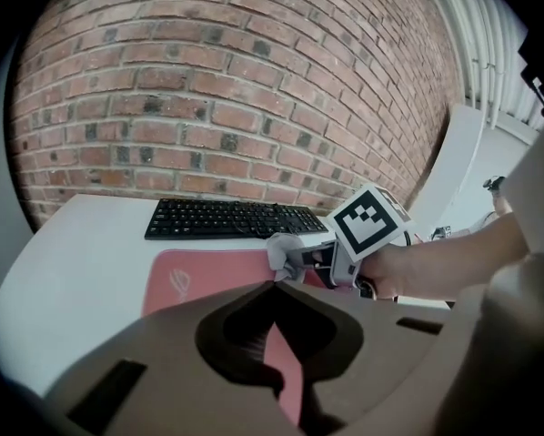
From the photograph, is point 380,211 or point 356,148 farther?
point 356,148

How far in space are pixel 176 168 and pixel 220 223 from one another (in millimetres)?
177

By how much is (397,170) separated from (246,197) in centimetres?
81.6

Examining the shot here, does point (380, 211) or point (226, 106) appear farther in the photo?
point (226, 106)

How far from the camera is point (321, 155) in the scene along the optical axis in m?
0.390

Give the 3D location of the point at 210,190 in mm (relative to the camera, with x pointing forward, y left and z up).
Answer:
(344, 164, 73)

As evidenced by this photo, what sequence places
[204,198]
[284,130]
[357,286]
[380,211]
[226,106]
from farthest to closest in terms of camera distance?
[204,198] > [284,130] > [226,106] > [357,286] > [380,211]

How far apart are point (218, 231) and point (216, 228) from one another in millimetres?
13

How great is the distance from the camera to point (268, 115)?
0.279m

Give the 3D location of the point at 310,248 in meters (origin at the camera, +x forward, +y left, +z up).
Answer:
(0.196, -0.057, -0.045)

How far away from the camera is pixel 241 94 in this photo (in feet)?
0.764

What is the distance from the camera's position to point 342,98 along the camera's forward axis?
11.53 inches

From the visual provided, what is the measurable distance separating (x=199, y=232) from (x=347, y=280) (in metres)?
0.247

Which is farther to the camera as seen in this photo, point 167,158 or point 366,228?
point 167,158

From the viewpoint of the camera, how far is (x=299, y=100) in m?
0.274

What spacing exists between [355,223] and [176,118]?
376 mm

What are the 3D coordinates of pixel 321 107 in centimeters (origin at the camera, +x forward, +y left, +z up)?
(29.9, -13.4, 29.9)

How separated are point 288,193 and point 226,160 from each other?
0.215 metres

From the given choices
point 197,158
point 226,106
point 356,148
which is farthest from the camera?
point 356,148

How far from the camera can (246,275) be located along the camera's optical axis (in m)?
0.216

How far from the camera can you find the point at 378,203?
0.119 metres

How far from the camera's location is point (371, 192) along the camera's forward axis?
0.126 metres

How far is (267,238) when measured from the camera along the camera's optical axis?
0.307 metres
